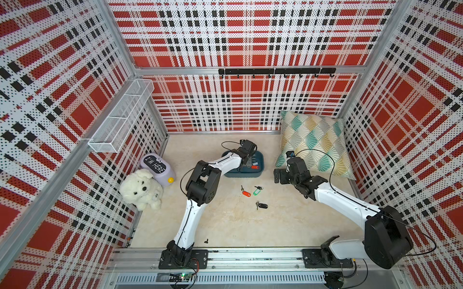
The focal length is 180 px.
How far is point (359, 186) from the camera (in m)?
1.005
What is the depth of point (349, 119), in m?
1.099
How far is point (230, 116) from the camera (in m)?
1.208
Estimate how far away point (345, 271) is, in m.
0.729
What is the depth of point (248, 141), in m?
0.857
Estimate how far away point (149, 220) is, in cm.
86.9
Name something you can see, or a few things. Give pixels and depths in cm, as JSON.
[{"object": "black key with green tag", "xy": [257, 191], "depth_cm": 95.7}, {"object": "purple clock with yellow knob", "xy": [160, 169], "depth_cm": 92.2}]
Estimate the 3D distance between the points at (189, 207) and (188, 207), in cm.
0.4
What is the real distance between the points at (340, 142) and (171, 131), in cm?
109.9
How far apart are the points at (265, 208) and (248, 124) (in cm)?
61.6
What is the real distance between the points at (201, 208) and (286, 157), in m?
0.419
